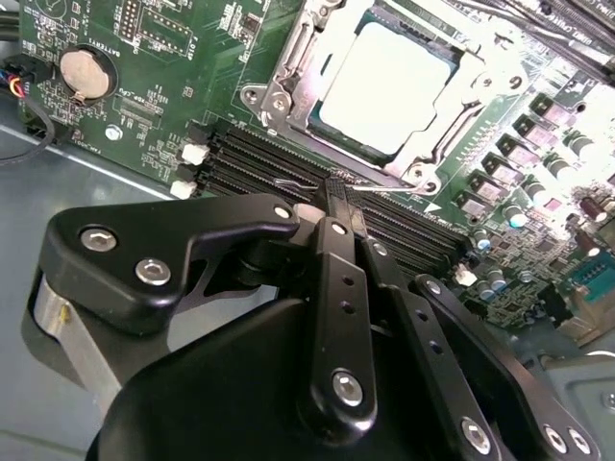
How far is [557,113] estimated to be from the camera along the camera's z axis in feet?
0.502

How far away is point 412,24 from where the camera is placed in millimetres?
140

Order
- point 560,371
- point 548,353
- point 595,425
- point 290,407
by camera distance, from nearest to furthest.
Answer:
point 290,407
point 595,425
point 560,371
point 548,353

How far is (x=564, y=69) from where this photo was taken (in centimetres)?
15.0

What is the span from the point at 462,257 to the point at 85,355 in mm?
174

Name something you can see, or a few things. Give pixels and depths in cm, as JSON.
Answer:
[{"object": "thin retention lever", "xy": [384, 188], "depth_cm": 18.6}, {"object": "cpu", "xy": [389, 86], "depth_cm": 15.1}]

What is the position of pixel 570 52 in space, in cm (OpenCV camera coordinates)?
(10.2, -6.8, 14.5)

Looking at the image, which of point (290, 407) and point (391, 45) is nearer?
point (290, 407)

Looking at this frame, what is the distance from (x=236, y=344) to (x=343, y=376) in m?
0.020

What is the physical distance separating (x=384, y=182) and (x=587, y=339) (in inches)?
5.46

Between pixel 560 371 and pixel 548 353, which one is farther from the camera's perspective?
pixel 548 353

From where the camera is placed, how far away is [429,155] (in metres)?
0.171

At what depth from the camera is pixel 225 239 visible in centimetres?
9.4

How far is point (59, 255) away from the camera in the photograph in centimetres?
6.7

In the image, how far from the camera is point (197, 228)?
0.292 feet

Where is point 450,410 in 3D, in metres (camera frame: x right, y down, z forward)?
(0.025, 0.032, 0.066)

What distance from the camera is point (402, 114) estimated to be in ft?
0.517

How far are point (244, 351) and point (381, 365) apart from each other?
0.031 m
